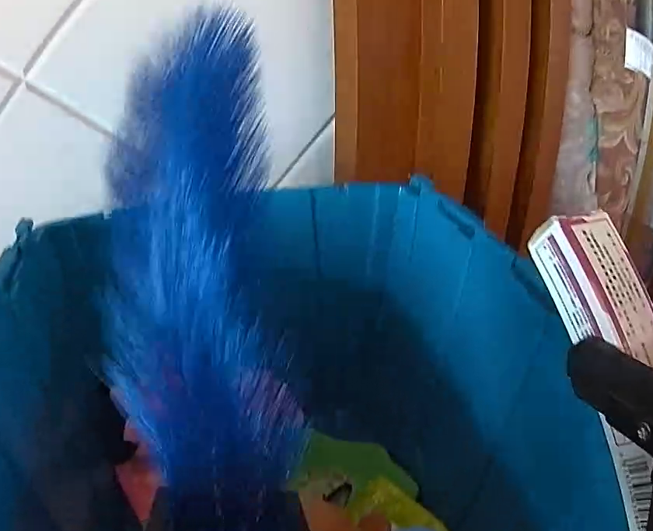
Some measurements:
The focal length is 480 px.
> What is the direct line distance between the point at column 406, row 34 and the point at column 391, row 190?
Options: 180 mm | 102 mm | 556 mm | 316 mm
316 mm
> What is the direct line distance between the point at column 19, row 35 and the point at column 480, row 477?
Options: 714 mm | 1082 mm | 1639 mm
714 mm
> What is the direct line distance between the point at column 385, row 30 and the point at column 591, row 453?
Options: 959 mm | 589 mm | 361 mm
589 mm
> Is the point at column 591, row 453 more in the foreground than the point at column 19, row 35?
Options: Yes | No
Yes
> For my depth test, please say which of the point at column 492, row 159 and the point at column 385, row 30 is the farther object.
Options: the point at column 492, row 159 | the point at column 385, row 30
the point at column 492, row 159
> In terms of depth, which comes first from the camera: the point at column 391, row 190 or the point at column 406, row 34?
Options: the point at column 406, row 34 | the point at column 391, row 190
the point at column 391, row 190
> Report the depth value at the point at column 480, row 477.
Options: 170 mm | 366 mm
366 mm
